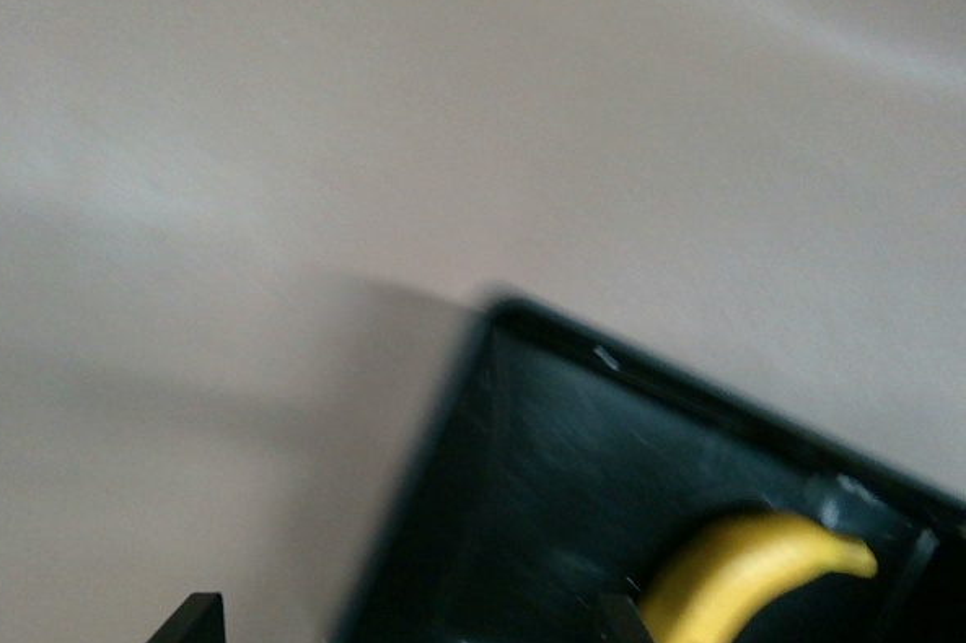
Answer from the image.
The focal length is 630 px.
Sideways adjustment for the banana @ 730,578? 6.1 inches right.
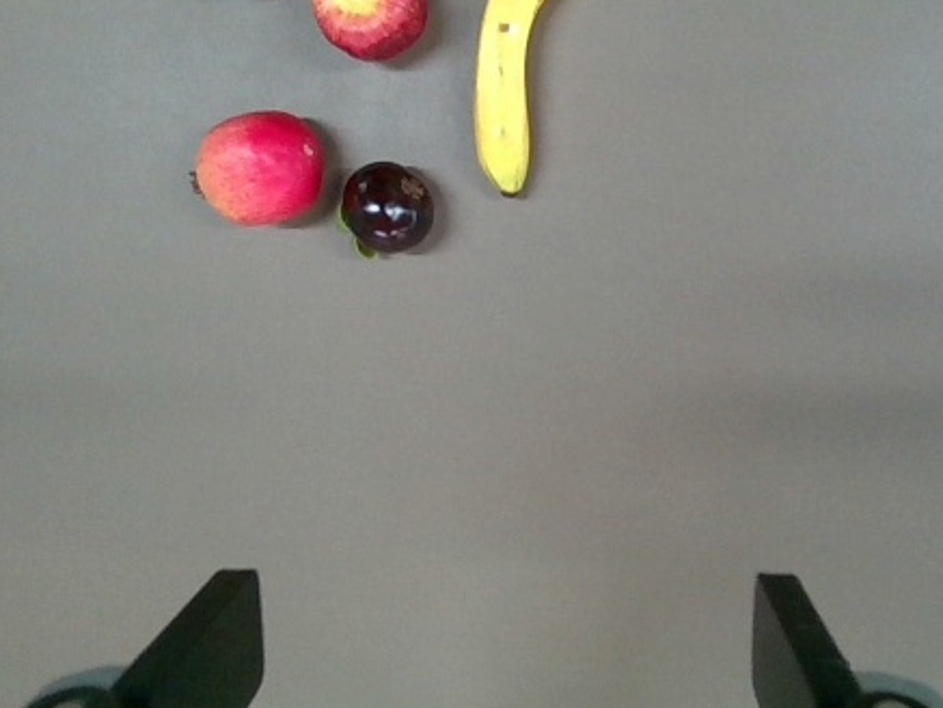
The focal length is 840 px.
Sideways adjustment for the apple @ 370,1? 4.1 inches left.
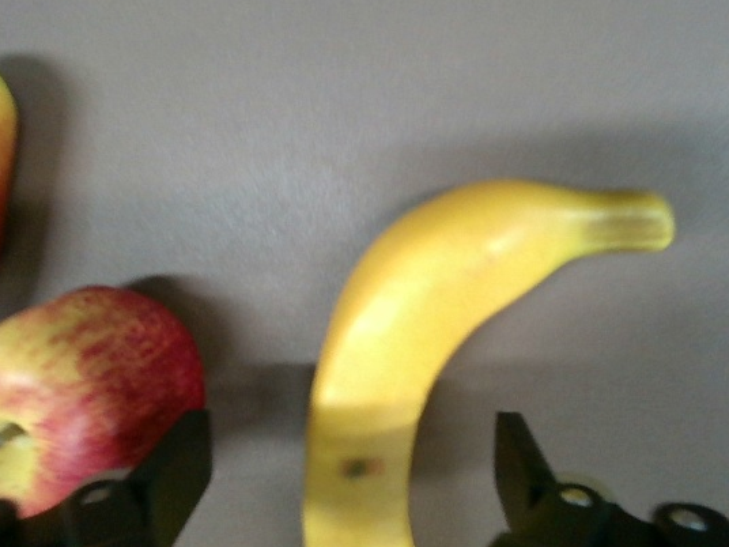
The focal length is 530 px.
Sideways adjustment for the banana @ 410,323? 0.7 inches right.
